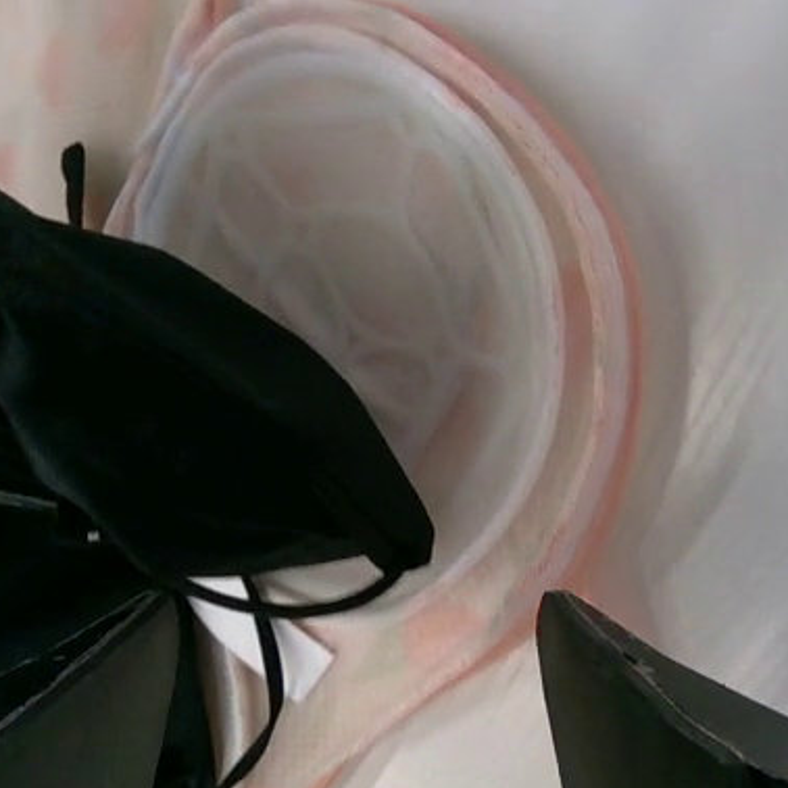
Q: Which way is the white label at [307, 657] from the fingertips, left or right, and how far? Answer in a sentence.
A: With respect to the gripper tips, the lateral displacement of the white label at [307, 657] is 1.5 cm left.
Q: How far is it, along the gripper's heading, from the fingertips to the white label at [307, 657]? Answer in a sentence.
A: Only counting the approach direction, the white label at [307, 657] is forward of the fingertip plane by 3.6 cm.
